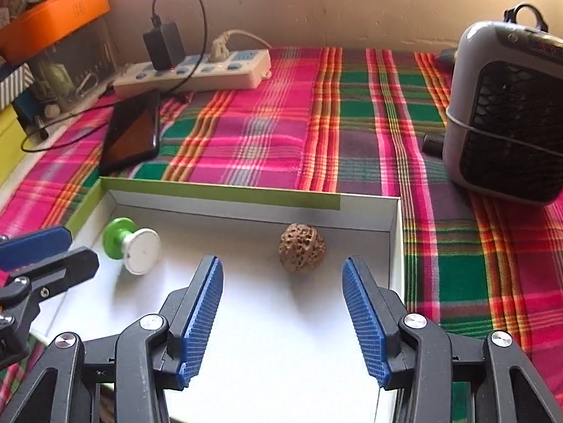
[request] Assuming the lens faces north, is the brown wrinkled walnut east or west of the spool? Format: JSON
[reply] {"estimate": "east"}
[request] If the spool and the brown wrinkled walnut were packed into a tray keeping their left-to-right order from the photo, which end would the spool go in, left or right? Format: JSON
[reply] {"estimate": "left"}
